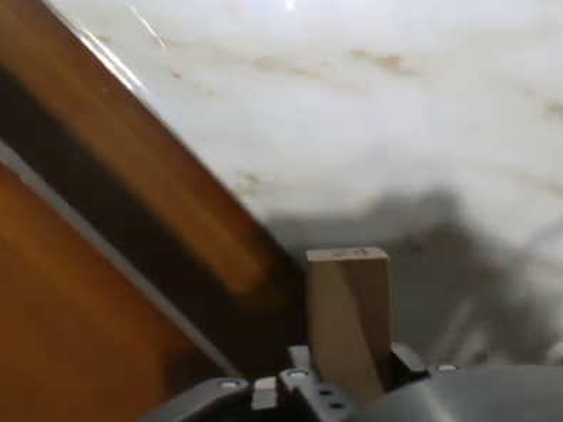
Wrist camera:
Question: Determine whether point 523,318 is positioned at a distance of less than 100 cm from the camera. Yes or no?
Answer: yes

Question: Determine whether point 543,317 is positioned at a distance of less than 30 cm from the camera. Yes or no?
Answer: no

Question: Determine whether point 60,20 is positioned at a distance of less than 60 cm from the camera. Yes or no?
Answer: yes

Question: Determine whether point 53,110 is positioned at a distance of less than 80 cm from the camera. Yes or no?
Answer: yes

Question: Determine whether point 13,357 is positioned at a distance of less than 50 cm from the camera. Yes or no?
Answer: yes

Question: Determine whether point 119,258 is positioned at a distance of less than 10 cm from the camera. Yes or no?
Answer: no

